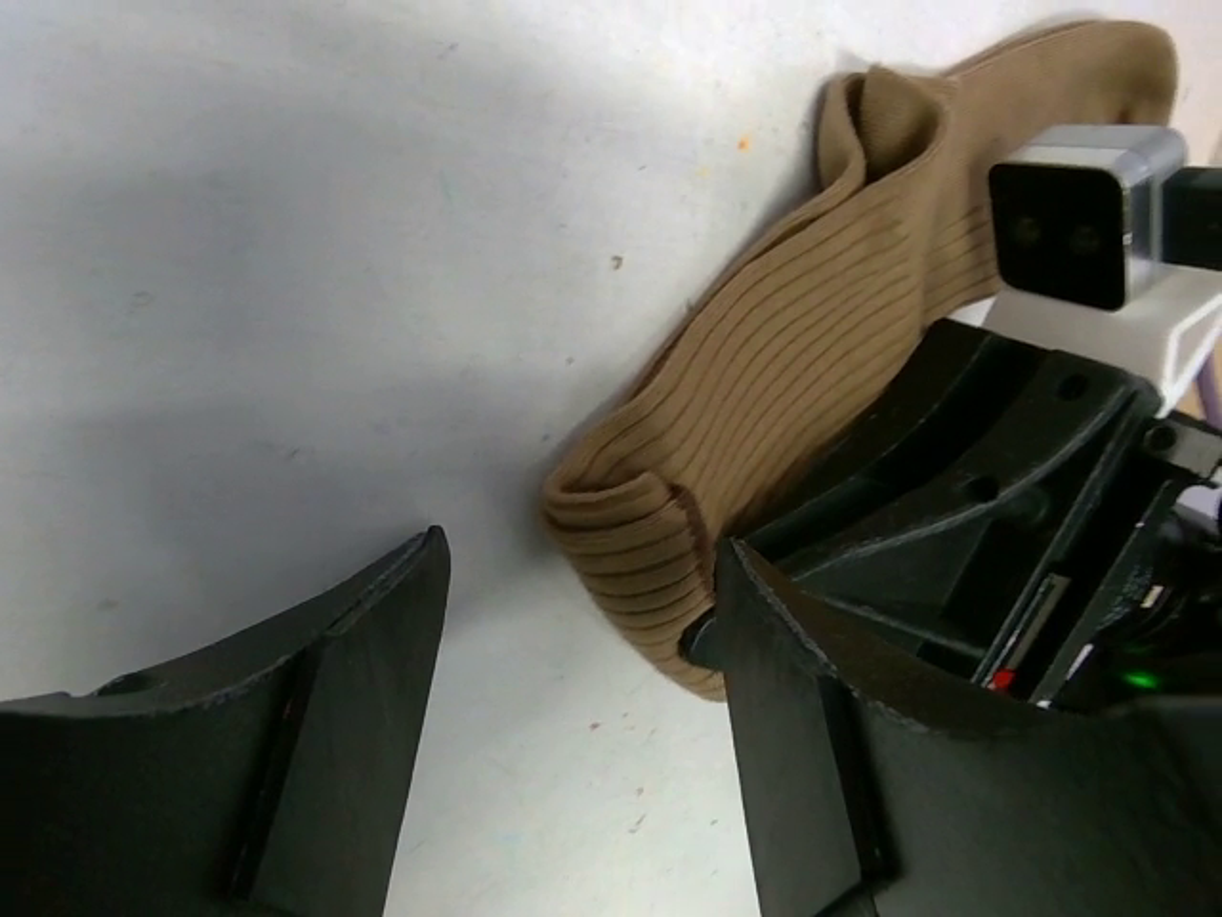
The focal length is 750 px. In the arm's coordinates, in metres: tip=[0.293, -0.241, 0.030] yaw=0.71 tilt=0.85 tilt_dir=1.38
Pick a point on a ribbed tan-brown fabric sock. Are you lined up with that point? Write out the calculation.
Ribbed tan-brown fabric sock: pixel (812, 319)
Where the gripper would land if lowered straight down: (516, 514)
Error right in the image ~ 0.085 m
Error up in the image ~ 0.034 m
Image right, in the arm's axes = (cos(yaw), sin(yaw)) = (cos(0.71), sin(0.71)) = (0.758, 0.652)
Image up, in the arm's axes = (-sin(yaw), cos(yaw)) = (-0.652, 0.758)
Move = error right * image right + error up * image up = 0.085 * (0.758, 0.652) + 0.034 * (-0.652, 0.758) = (0.042, 0.081) m
Goal = tip + move = (0.293, -0.241) + (0.042, 0.081) = (0.335, -0.160) m
Distance to move = sqrt(0.042**2 + 0.081**2) = 0.091 m
Lined up (within 0.02 m)? 0.091 >= 0.02, so no
